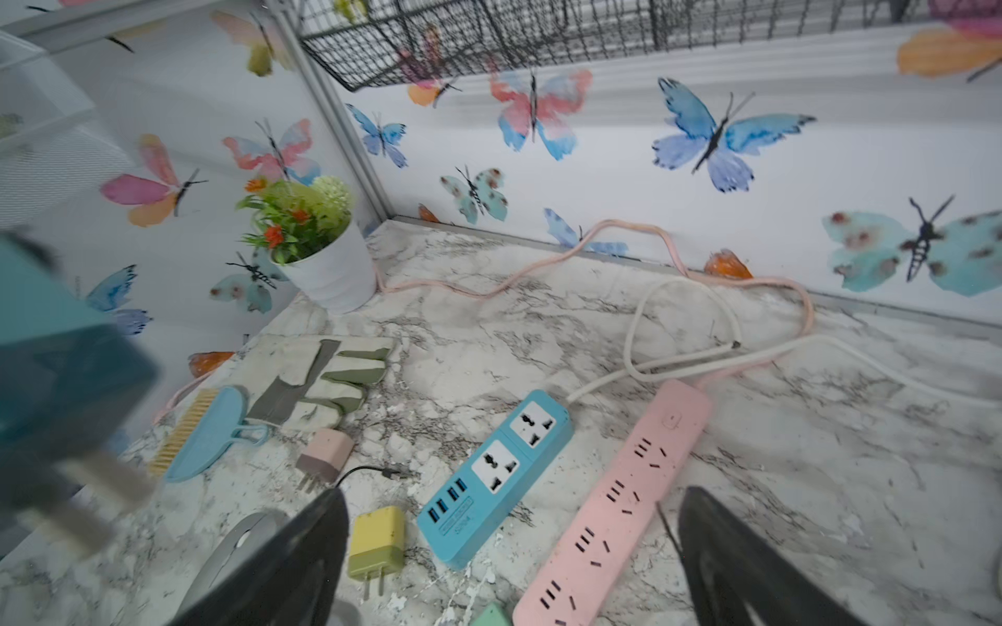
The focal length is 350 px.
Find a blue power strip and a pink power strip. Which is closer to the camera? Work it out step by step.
Blue power strip: at (475, 501), depth ≈ 30.0 cm
Pink power strip: at (569, 590), depth ≈ 25.2 cm
Comparison: 25.2 < 30.0
Closer to the camera: pink power strip
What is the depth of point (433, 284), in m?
0.555
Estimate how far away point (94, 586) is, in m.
0.366
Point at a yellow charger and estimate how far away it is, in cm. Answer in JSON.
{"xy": [377, 536], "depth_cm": 30.4}
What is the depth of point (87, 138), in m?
0.337
